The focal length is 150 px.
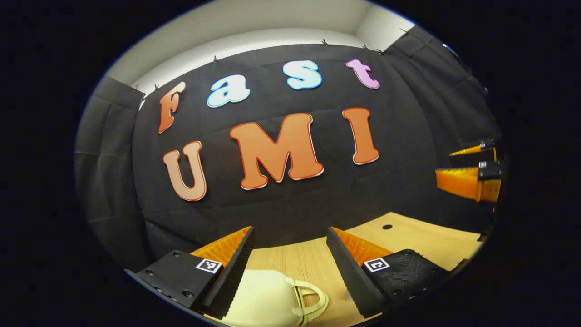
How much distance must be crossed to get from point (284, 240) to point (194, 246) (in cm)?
49.5

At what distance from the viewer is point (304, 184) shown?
549 mm

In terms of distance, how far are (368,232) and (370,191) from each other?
0.212 m

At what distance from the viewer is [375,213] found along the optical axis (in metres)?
0.578

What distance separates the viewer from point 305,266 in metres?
0.384

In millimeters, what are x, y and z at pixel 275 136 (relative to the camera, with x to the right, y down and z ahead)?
(-57, -120, 534)

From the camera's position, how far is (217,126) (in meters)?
0.520

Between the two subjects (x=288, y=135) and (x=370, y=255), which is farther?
(x=288, y=135)

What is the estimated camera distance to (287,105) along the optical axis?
0.543 m

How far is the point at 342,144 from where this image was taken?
55.2 cm

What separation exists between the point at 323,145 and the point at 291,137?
0.131 meters

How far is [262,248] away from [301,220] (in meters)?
0.256

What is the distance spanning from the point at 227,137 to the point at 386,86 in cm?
88.6

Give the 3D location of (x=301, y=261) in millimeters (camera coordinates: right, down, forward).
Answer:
(40, 406, 420)

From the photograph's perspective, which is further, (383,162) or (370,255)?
(383,162)

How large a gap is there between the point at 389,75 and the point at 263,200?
3.568 feet

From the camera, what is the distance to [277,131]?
21.03 inches

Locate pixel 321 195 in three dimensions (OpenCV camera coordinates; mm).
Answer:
(126, 140, 556)

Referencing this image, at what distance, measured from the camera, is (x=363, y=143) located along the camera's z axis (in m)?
0.555

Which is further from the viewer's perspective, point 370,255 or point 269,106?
point 269,106

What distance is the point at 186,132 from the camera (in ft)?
1.682
